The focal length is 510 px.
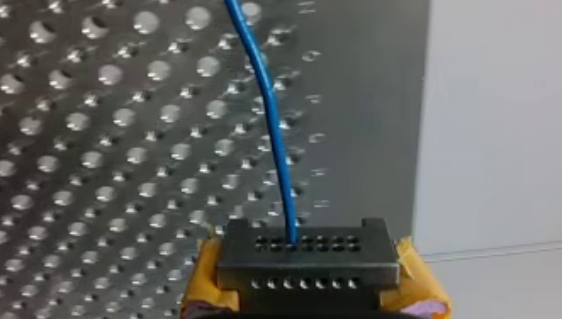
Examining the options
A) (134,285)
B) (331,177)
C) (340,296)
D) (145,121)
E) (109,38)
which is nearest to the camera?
(340,296)

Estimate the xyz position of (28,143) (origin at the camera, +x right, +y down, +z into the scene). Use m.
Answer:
(-0.112, -0.007, 0.231)

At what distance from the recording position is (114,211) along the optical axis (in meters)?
0.255

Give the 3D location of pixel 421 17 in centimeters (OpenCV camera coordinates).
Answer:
(5.7, -5.7, 20.8)

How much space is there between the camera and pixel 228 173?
0.246m

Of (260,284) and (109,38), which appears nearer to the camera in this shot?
(260,284)

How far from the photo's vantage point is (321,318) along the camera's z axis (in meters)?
0.081

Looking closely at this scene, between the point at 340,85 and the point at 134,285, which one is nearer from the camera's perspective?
the point at 340,85

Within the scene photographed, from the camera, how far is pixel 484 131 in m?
0.330

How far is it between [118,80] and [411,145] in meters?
0.134

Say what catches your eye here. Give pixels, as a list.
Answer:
- blue cable [270,112]

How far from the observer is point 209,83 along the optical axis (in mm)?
219

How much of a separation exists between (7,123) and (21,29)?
0.145 ft

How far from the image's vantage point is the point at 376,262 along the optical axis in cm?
11.3

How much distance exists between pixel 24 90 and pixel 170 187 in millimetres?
74

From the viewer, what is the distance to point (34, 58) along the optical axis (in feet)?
0.689

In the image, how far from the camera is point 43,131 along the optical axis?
0.228 meters

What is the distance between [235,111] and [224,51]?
27 mm
